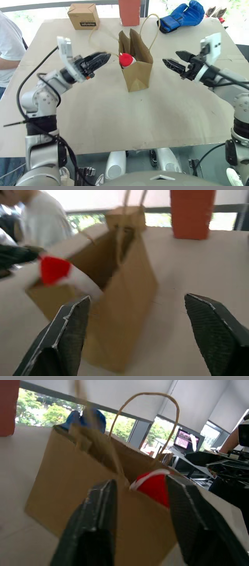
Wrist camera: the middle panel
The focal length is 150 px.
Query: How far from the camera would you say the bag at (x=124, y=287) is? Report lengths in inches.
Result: Approximately 8.6 inches.
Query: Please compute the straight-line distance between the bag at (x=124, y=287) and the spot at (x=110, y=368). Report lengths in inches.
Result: Approximately 4.7 inches.
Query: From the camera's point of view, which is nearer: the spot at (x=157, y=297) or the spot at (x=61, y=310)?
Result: The spot at (x=61, y=310).
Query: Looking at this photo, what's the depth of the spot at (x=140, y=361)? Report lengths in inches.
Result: Approximately 9.1 inches.
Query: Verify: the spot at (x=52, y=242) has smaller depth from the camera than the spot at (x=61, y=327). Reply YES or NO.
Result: NO.
